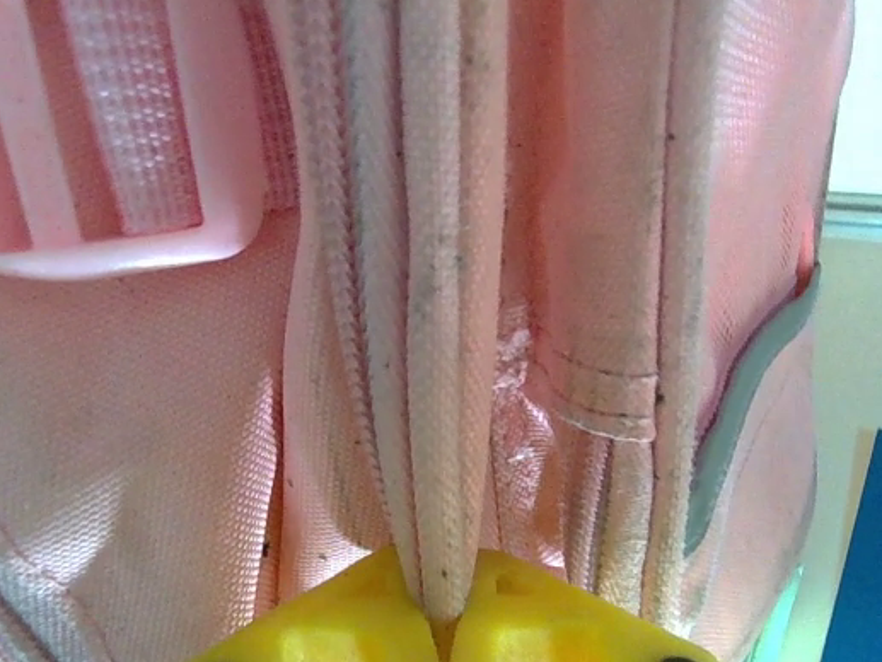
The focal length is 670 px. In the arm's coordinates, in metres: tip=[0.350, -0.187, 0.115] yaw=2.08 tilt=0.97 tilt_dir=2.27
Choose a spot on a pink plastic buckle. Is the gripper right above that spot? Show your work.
Pink plastic buckle: at (70, 103)
Going straight down, the gripper lands at: (342, 544)
Offset right in the image ~ -0.026 m
Offset up in the image ~ 0.065 m
Image right, in the arm's axes = (cos(yaw), sin(yaw)) = (cos(2.08), sin(2.08)) = (-0.487, 0.873)
Image up, in the arm's axes = (-sin(yaw), cos(yaw)) = (-0.873, -0.487)
Move = offset right * image right + offset up * image up = -0.026 * (-0.487, 0.873) + 0.065 * (-0.873, -0.487) = (-0.044, -0.054) m
New position = tip + move = (0.350, -0.187) + (-0.044, -0.054) = (0.306, -0.241) m
Length of the move = sqrt((-0.044)**2 + (-0.054)**2) = 0.070 m
Lined up (within 0.02 m)? 0.070 >= 0.02, so no
